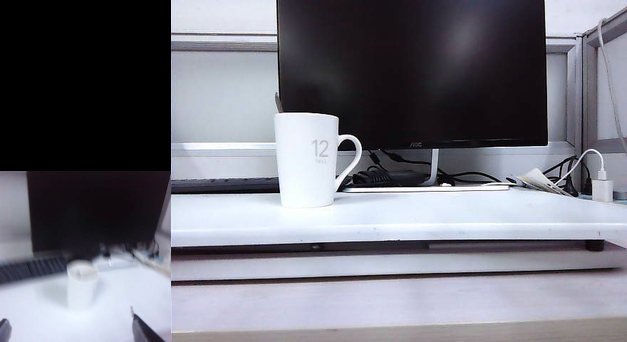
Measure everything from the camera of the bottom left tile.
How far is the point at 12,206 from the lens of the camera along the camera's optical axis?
2.062 ft

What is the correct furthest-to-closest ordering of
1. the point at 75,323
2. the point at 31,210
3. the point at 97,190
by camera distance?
1. the point at 97,190
2. the point at 31,210
3. the point at 75,323

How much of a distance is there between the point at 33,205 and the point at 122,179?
31.4cm

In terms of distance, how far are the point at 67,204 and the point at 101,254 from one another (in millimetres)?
312

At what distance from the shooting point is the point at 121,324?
0.42 metres

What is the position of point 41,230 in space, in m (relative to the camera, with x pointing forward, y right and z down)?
(0.532, -0.145, -0.084)

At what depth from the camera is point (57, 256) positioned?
2.144ft

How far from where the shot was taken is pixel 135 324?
0.318 ft

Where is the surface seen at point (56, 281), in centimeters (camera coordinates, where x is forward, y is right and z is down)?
(55.3, -9.8, 8.5)

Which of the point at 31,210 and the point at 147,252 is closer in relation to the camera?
the point at 31,210

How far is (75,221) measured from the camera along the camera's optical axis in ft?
1.85

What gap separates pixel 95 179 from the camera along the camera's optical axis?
521 mm

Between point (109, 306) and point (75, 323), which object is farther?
point (109, 306)

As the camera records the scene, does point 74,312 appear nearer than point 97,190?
Yes

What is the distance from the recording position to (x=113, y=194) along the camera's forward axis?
0.57 m

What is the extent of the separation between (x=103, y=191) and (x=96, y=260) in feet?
0.94

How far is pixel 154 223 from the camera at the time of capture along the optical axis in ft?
2.35

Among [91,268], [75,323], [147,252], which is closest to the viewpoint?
[75,323]

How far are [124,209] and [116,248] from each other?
26.9 centimetres

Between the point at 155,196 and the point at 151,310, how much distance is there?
0.44 meters

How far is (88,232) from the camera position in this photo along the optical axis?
0.60m

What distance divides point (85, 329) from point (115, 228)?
40.0cm

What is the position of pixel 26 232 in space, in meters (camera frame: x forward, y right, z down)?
(0.694, -0.252, -0.101)
